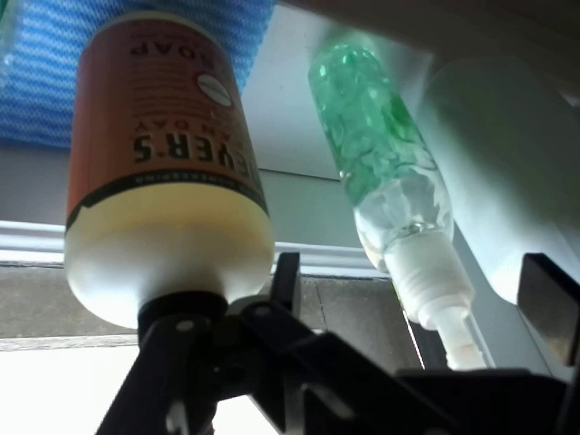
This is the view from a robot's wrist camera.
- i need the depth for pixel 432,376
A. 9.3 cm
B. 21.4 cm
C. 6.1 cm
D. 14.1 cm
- A. 9.3 cm
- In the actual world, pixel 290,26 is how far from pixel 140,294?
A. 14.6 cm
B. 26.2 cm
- A. 14.6 cm
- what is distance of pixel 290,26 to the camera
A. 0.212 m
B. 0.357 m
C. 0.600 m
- A. 0.212 m
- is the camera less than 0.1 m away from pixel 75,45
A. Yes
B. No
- B. No
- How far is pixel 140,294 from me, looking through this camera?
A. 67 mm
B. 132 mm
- B. 132 mm
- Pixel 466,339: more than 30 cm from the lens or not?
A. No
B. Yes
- A. No
